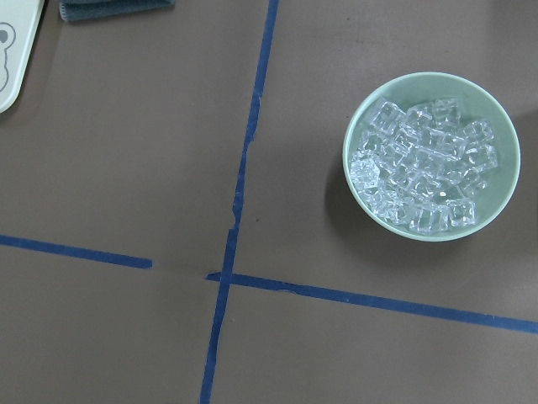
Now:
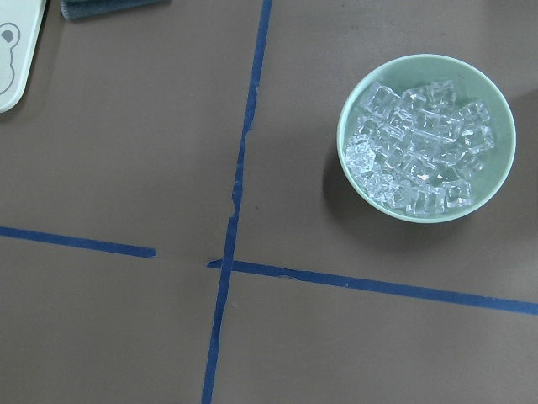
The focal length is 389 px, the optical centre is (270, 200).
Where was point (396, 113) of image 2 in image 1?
[401, 129]
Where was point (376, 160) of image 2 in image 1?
[380, 176]
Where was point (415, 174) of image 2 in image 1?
[419, 191]
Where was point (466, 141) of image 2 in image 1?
[470, 160]
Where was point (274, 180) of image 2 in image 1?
[276, 192]
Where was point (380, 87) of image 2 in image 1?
[386, 103]
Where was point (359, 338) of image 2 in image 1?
[358, 355]
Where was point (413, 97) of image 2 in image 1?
[419, 114]
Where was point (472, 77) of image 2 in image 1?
[478, 97]
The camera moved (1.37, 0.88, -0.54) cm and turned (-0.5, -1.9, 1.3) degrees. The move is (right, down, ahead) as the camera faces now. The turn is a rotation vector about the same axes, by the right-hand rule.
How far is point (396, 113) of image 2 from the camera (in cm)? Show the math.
Match in image 1: (401, 129)
Lens distortion: small
Without the rotation = (401, 129) rotated by (0.5, 1.9, -1.3) degrees = (414, 121)
Shift in x = 414 − 396 = 18 px
Pixels from centre = 414 − 270 = 144 px
Depth = (focal length × move right − pixels from centre × move ahead) / shift = (389 × 1.37 − 144 × (-0.54)) / 18 = (532.93 − (-77.76)) / 18 = 610.69 / 18 = 33.9 cm
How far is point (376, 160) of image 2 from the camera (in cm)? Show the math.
Match in image 1: (380, 176)
Lens distortion: small
Without the rotation = (380, 176) rotated by (0.5, 1.9, -1.3) degrees = (394, 170)
Shift in x = 394 − 376 = 18 px
Pixels from centre = 394 − 270 = 124 px
Depth = (focal length × move right − pixels from centre × move ahead) / shift = (389 × 1.37 − 124 × (-0.54)) / 18 = (532.93 − (-66.96)) / 18 = 599.89 / 18 = 33.3 cm
